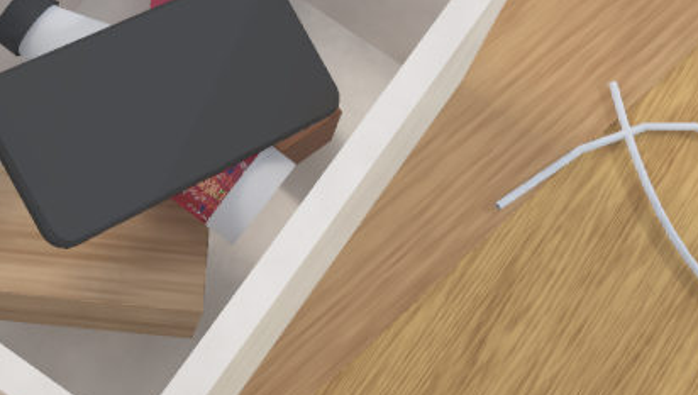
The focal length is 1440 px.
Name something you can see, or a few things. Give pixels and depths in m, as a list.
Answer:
- phone [155, 104]: 0.583 m
- block [94, 275]: 0.619 m

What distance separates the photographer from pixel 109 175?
0.565m

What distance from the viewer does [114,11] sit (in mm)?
755

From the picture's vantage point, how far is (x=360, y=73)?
0.766 metres

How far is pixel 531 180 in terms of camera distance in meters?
0.759

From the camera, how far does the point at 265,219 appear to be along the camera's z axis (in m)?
0.728

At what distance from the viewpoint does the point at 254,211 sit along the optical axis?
0.602 m
